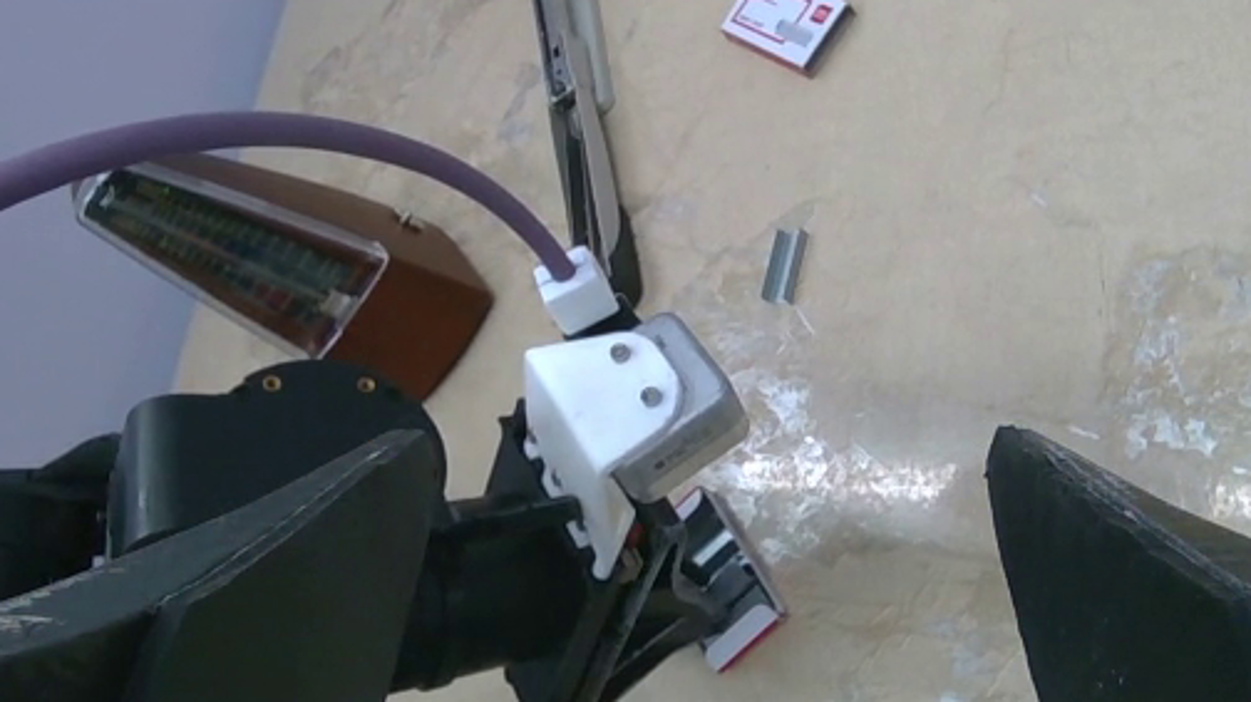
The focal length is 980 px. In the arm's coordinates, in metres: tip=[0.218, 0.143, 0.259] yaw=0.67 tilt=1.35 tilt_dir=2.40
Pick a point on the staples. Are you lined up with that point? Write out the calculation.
Staples: pixel (783, 264)
Where the gripper would land if lowered vertically: (1128, 628)
Offset right in the picture ≈ -0.126 m
Offset up in the picture ≈ 0.175 m
Picture right, in the arm's axes = (cos(yaw), sin(yaw)) = (cos(0.67), sin(0.67)) = (0.784, 0.621)
Picture up, in the arm's axes = (-sin(yaw), cos(yaw)) = (-0.621, 0.784)
Move = offset right × picture right + offset up × picture up = -0.126 × (0.784, 0.621) + 0.175 × (-0.621, 0.784) = (-0.207, 0.059) m
New position = tip + move = (0.218, 0.143) + (-0.207, 0.059) = (0.011, 0.202) m
Length of the move = √((-0.207)² + 0.059²) = 0.215 m
Lined up (within 0.02 m)? 0.215 ≥ 0.02, so no
